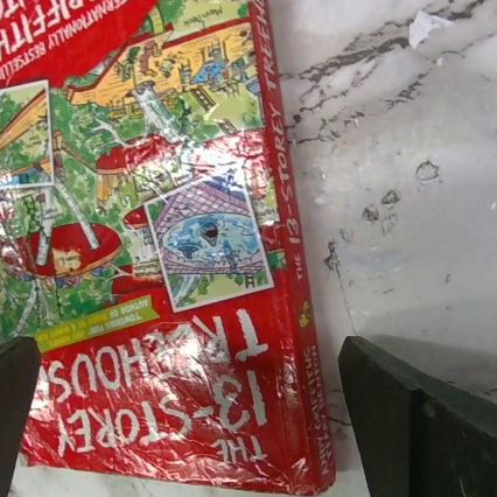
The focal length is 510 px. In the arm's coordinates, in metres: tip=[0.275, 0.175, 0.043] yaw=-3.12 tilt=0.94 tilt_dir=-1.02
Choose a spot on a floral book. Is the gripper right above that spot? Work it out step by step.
Floral book: pixel (120, 92)
Spot straight below the gripper: (214, 336)
Gap right in the picture ≈ -0.034 m
Gap up in the picture ≈ 0.080 m
Picture right, in the arm's axes = (cos(yaw), sin(yaw)) = (cos(-3.12), sin(-3.12)) = (-1.000, -0.022)
Picture up, in the arm's axes = (-sin(yaw), cos(yaw)) = (0.022, -1.000)
Move = gap right × picture right + gap up × picture up = -0.034 × (-1.000, -0.022) + 0.080 × (0.022, -1.000) = (0.036, -0.079) m
New position = tip + move = (0.275, 0.175) + (0.036, -0.079) = (0.311, 0.096) m
Length of the move = √(0.036² + (-0.079)²) = 0.087 m
Lined up (within 0.02 m)? 0.087 ≥ 0.02, so no
